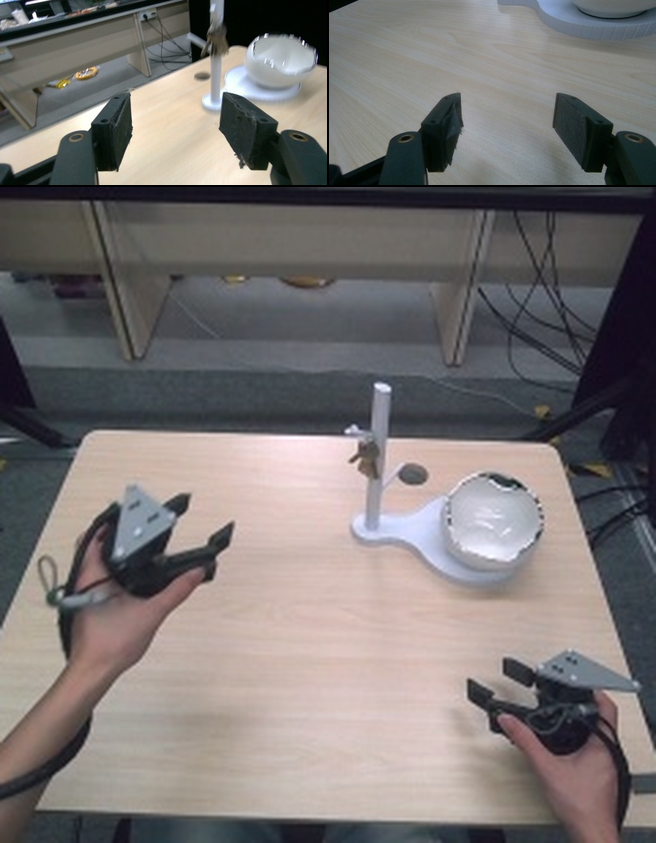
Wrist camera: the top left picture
(1) Find the depth of the keys at [216, 39]. Answer in metres. Round it. Reply in plain English.
Solution: The z-distance from the camera to the keys at [216, 39] is 0.29 m.
(2) Estimate the true distance between the keys at [216, 39] and the spot at pixel [155, 62]. Answer in metres. Round it. Reply in plain English.
Solution: The keys at [216, 39] and the spot at pixel [155, 62] are 1.85 m apart.
(3) Distance from the spot at pixel [220, 62] to the spot at pixel [218, 113] in metres? Round it. Reply in plain English.
Solution: The distance of the spot at pixel [218, 113] from the spot at pixel [220, 62] is about 0.12 m.
(4) Camera-to-spot at pixel [223, 171] range in metres? Round it. Reply in plain English.
Solution: The spot at pixel [223, 171] appears at a camera distance of 0.27 m.
(5) Can you tell how far the spot at pixel [220, 62] is from the camera in metres? Round it. Reply in plain English.
Solution: The distance from the camera to the spot at pixel [220, 62] comes out to 0.32 m.
(6) Tell me which of the spot at pixel [155, 62] and the spot at pixel [209, 118] is more distant from the lens. Reply in plain English.
Solution: Of the two, the spot at pixel [155, 62] and the spot at pixel [209, 118], the farther is the spot at pixel [155, 62].
